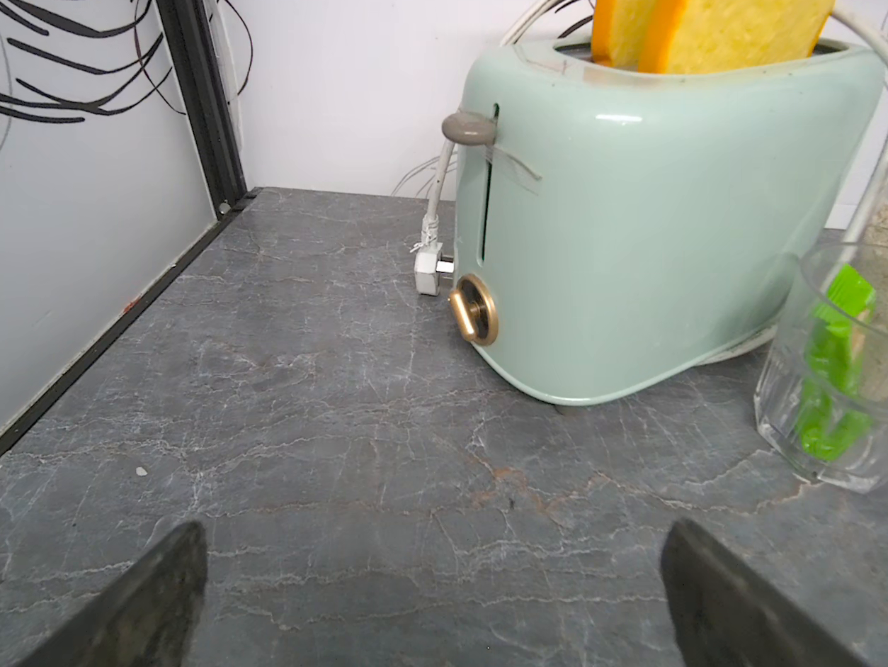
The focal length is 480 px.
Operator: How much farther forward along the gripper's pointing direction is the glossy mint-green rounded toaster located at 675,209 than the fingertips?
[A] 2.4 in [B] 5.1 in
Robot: B
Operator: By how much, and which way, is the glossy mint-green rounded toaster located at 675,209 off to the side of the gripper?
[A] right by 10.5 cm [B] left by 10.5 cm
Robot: A
